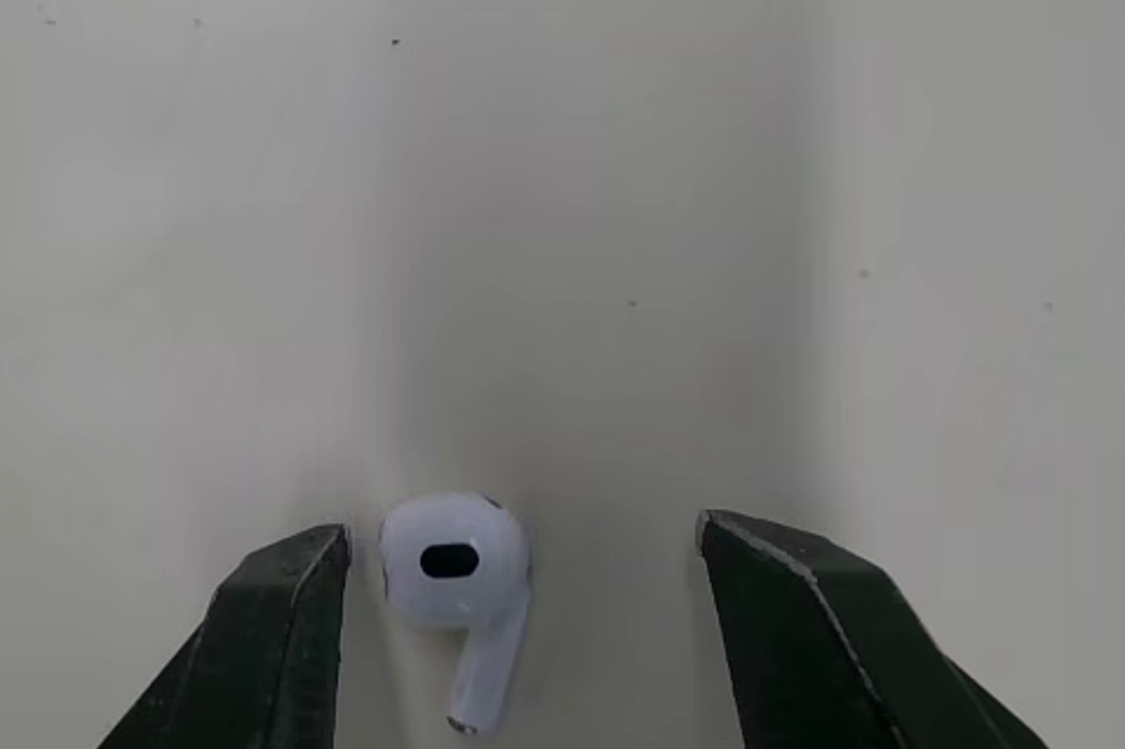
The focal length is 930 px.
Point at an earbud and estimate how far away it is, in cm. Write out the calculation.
Location: (454, 548)
Edge pixels: (402, 613), (527, 613)
Size in pixels = 527 - 402 = 125 px
Physical size ≈ 1.5 cm
Depth = focal length × physical size / size in pixels = 930 × 1.5 / 125 = 11.2 cm
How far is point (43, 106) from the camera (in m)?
0.10
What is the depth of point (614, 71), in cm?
9.7
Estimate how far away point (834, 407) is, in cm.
10.8
